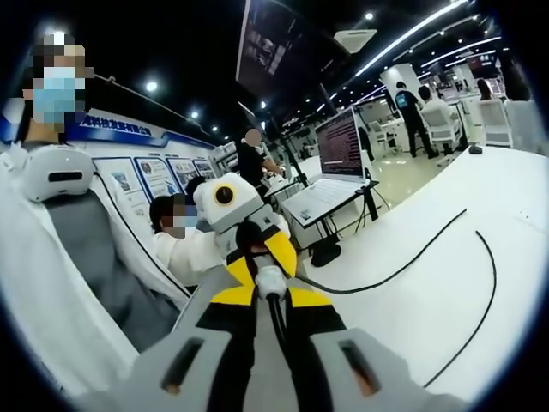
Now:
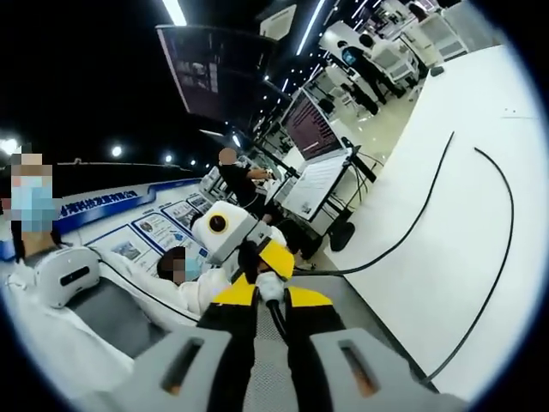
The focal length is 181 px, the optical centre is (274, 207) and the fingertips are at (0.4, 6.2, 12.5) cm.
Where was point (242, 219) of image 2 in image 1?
[249, 198]
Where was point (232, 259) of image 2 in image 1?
[230, 235]
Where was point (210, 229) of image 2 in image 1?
[215, 198]
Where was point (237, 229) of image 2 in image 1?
[241, 206]
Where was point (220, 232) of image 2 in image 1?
[225, 204]
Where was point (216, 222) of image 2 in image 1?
[224, 193]
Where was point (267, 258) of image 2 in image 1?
[272, 249]
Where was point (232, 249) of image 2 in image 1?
[232, 224]
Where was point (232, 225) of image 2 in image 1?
[238, 201]
